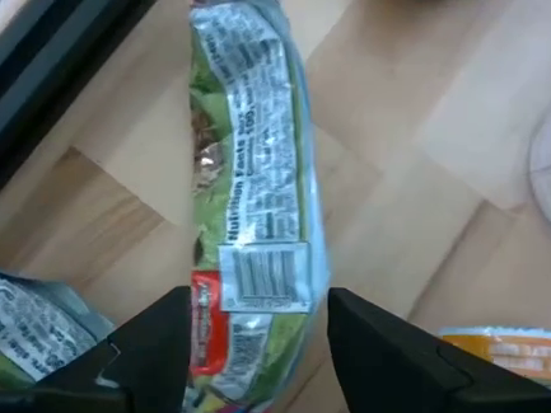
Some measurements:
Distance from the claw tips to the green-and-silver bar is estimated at 2.3 cm.
